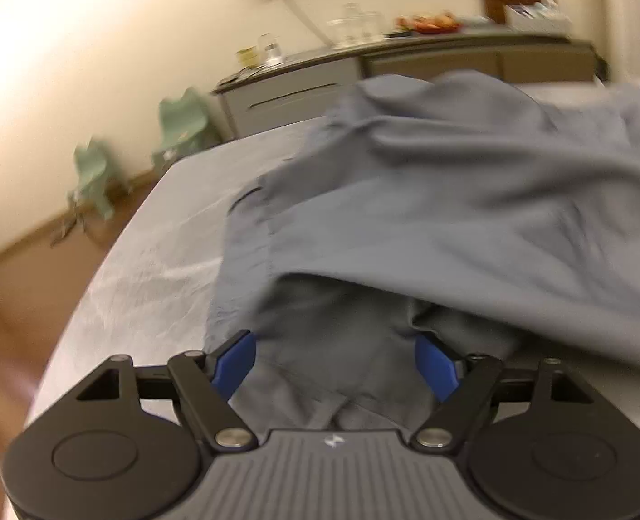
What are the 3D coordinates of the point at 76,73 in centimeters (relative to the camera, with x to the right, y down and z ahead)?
(-146.7, -110.7, 140.5)

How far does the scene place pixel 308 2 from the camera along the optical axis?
1275 mm

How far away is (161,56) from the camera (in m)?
1.422

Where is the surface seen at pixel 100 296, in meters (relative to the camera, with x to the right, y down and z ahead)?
(-0.275, 0.045, 0.361)

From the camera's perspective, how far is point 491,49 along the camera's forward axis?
106.9cm

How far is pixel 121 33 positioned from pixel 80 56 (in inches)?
13.21

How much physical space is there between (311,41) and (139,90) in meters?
0.983

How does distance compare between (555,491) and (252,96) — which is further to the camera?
(252,96)

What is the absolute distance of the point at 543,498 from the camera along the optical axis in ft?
0.127

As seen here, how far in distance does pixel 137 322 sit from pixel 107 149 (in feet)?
6.653

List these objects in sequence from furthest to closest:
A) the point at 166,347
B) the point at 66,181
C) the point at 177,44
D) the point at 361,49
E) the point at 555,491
1. the point at 66,181
2. the point at 177,44
3. the point at 361,49
4. the point at 166,347
5. the point at 555,491

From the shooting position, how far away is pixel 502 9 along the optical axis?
1.168 meters

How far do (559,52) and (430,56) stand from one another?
62.5 cm

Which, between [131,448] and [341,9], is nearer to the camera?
[131,448]

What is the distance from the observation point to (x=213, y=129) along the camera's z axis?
1.632 m

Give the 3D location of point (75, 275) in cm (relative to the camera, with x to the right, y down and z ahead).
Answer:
(-130.0, 7.9, 145.8)

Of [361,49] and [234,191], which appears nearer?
[234,191]

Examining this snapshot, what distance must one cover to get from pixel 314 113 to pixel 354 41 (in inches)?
14.81

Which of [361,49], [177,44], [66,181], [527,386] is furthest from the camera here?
[66,181]

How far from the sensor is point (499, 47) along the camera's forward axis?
1.061m

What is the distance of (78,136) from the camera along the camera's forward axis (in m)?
1.689

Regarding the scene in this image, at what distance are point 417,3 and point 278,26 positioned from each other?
690 mm

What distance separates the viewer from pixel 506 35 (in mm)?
1030
